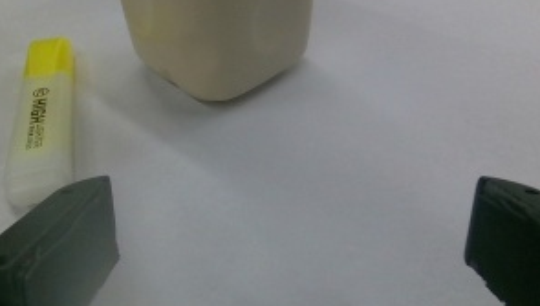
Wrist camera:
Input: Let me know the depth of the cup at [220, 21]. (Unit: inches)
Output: Estimated at 6.6 inches.
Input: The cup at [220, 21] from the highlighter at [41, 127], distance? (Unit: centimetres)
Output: My estimate is 9.1 centimetres.
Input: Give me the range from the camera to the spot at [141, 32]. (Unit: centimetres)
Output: Roughly 19.9 centimetres.
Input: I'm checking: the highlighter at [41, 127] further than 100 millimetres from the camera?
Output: yes
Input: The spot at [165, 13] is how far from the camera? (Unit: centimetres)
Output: Roughly 17.4 centimetres.
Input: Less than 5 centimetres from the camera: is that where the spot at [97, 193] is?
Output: no
